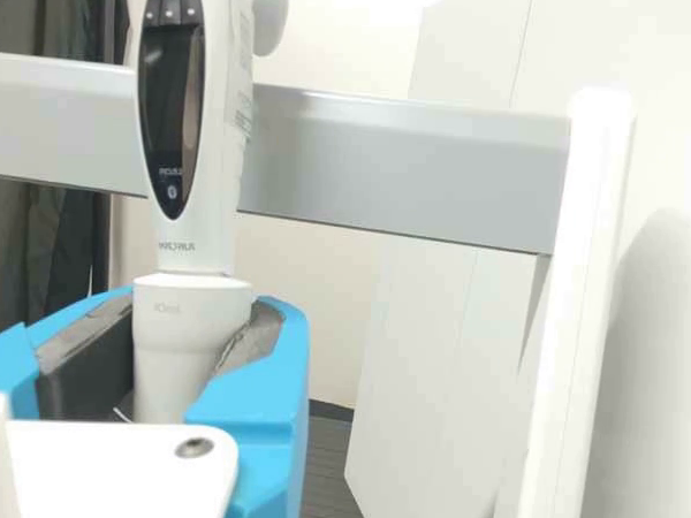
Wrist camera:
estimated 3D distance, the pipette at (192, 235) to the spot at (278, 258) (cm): 96.7
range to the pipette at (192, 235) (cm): 11.3
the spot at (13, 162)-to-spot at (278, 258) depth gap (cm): 85.9
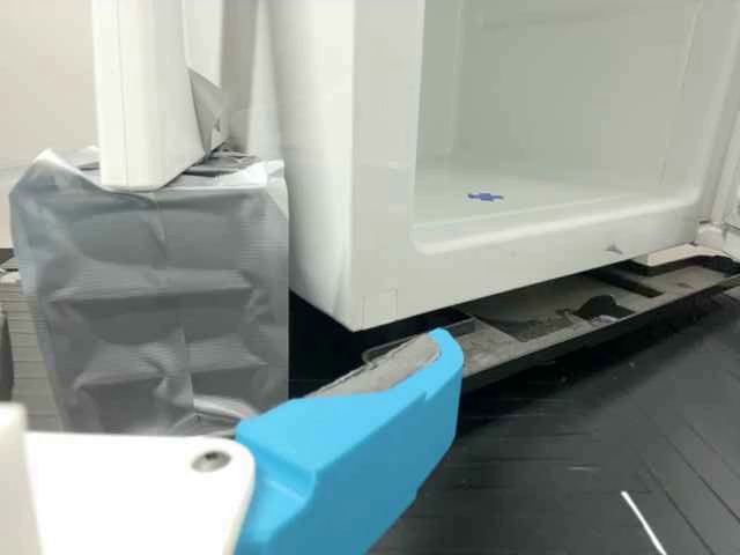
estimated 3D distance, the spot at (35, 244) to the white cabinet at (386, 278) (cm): 13.6
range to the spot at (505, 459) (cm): 22.1
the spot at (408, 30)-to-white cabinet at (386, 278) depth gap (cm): 3.4
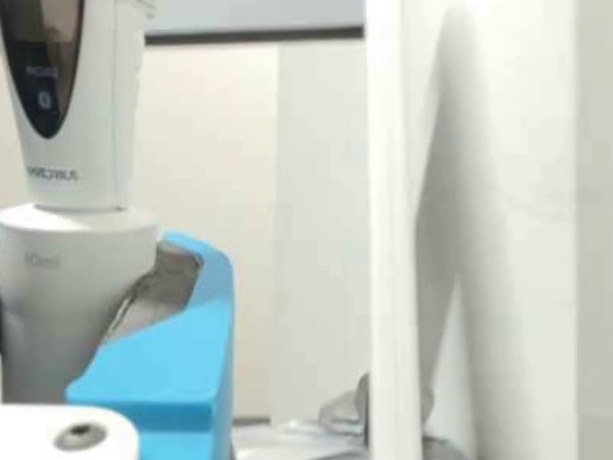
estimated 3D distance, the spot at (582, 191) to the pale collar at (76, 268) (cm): 25.1
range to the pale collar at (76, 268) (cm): 11.0
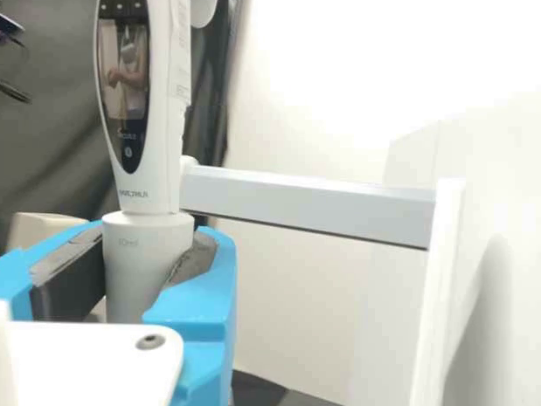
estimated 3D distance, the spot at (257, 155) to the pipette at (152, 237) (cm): 121.9
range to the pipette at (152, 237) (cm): 10.9
